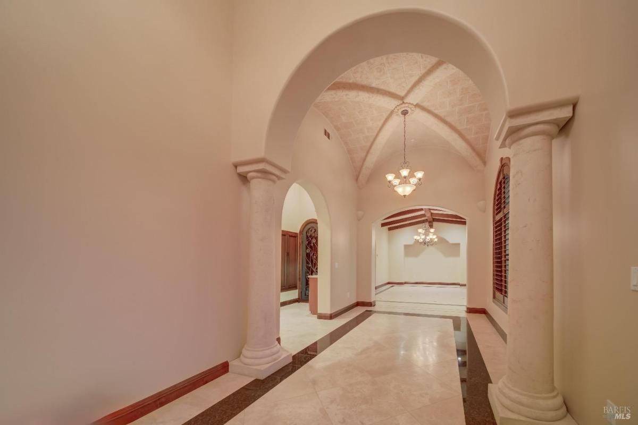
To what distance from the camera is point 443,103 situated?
5.86 m

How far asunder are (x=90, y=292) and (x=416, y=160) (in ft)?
25.1

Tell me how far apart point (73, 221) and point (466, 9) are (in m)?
3.76

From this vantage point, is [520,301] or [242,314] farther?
[242,314]

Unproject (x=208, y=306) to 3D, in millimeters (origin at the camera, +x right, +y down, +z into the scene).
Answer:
(-1251, 1059, 3305)

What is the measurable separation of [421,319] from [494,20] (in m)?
5.72

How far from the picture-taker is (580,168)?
2244 millimetres

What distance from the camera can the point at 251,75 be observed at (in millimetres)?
3795

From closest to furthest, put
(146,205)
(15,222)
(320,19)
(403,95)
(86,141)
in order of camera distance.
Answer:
(15,222) → (86,141) → (146,205) → (320,19) → (403,95)

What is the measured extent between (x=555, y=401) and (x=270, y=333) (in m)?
2.80

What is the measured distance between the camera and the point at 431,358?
399 cm

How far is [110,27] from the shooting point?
2.48 m

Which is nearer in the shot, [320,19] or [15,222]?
[15,222]

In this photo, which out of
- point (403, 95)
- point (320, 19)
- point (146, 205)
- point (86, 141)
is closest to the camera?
point (86, 141)

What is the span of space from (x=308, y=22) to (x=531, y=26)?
2.26 meters

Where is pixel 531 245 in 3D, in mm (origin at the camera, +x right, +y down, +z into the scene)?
(1712, 263, 2354)

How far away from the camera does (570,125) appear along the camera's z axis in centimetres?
240

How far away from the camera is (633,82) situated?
1689 millimetres

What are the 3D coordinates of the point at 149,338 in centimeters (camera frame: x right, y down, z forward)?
(-154, 115, 266)

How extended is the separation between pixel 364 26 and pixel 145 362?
3.99 m

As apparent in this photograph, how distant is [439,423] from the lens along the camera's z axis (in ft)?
7.98

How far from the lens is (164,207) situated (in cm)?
286

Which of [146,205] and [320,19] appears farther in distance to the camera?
[320,19]
